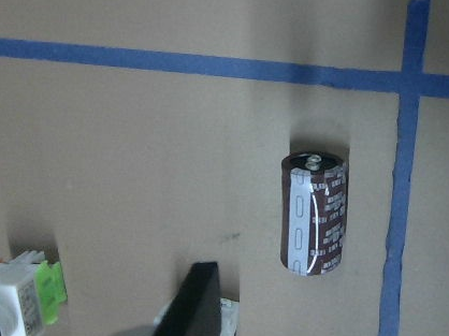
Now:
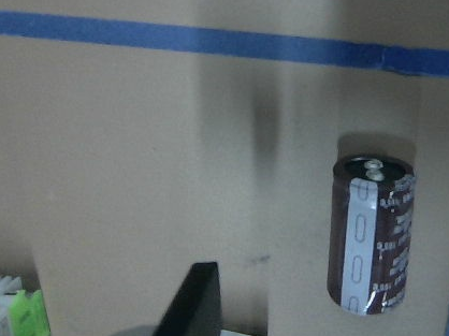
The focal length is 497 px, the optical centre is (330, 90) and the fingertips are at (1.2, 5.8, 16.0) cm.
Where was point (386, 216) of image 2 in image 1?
[318, 196]
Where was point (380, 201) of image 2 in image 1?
[313, 185]
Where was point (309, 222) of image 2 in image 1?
[270, 206]
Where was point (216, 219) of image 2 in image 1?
[198, 204]
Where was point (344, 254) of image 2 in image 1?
[288, 227]
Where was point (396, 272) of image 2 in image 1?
[330, 241]
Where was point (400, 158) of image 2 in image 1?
[335, 153]
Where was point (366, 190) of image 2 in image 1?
[302, 177]
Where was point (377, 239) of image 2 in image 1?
[312, 215]
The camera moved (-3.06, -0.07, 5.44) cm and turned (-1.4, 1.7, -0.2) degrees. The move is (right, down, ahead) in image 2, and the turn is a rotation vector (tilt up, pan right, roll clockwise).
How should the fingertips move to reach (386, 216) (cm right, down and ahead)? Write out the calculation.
Same point in image 1: (318, 196)
Lens distortion: small
Corrected for the turn = (318, 196) rotated by (1.4, -1.7, 0.2) degrees = (303, 183)
Parallax in x = 303 − 386 = -83 px
Pixels from centre = 303 − 330 = -27 px
Depth = (focal length × move right − pixels from centre × move ahead) / parallax = (497 × (-3.06) − (-27) × 5.44) / (-83) = (-1520.82 − (-146.88)) / (-83) = -1373.94 / (-83) = 16.6 cm
Right of the camera = (x − centre x) × depth / focal length = (386 − 330) × 16.6 / 497 = 1.9 cm
Down from the camera = (y − centre y) × depth / focal length = (216 − 90) × 16.6 / 497 = 4.2 cm
From the fingertips = (right, down, depth) − fingertips = (1.9, 4.2, 16.6) − (1.2, 5.8, 16.0) = (0.7, -1.6, 0.6) cm
Would the fingertips close on that exact spot? maybe
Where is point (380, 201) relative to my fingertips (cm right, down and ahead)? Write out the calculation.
Same point in image 1: (313, 185)
Lens distortion: small
Corrected for the turn = (313, 185) rotated by (1.4, -1.7, 0.2) degrees = (298, 173)
Parallax in x = 298 − 380 = -82 px
Pixels from centre = 298 − 330 = -32 px
Depth = (focal length × move right − pixels from centre × move ahead) / parallax = (497 × (-3.06) − (-32) × 5.44) / (-82) = (-1520.82 − (-174.08)) / (-82) = -1346.74 / (-82) = 16.4 cm
Right of the camera = (x − centre x) × depth / focal length = (380 − 330) × 16.4 / 497 = 1.6 cm
Down from the camera = (y − centre y) × depth / focal length = (201 − 90) × 16.4 / 497 = 3.7 cm
From the fingertips = (right, down, depth) − fingertips = (1.6, 3.7, 16.4) − (1.2, 5.8, 16.0) = (0.4, -2.1, 0.4) cm
Would the fingertips close on that exact spot? no
